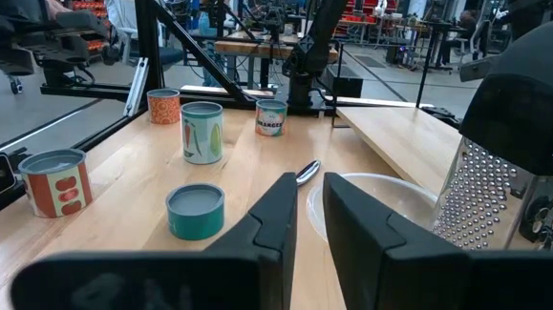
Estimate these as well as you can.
If a spotlight sweeping sideways lit the grater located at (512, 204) first and then the veg can located at (202, 113), which way was it moving, left or right?
A: left
B: right
A
Suppose someone rolled the grater directly at the veg can located at (202, 113). Would it head toward the right or left of the photo?
A: left
B: right
A
Which fits the blank to make this true, farther from or closer to: 'the veg can located at (202, 113) is ___ the camera than the pink-labelled can located at (53, 171)'?
A: closer to
B: farther from
B
Which half of the photo, right or left, would you crop off to keep the pink-labelled can located at (53, 171)?
A: left
B: right
B
If the camera may only move in a straight line, which of the pink-labelled can located at (53, 171) or the grater is the shorter trip to bump?
A: the grater
B: the pink-labelled can
A
If you slide a sheet of paper down over the printed photo from its top edge, which of the grater or the veg can located at (202, 113) gets hidden first?
A: the veg can
B: the grater
A
